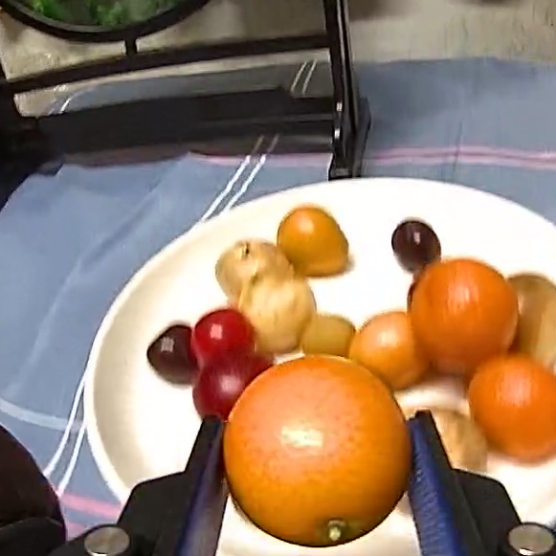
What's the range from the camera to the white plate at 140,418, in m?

0.260

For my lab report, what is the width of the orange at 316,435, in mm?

35

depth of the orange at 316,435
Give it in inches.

4.0

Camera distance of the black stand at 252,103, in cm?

44.6

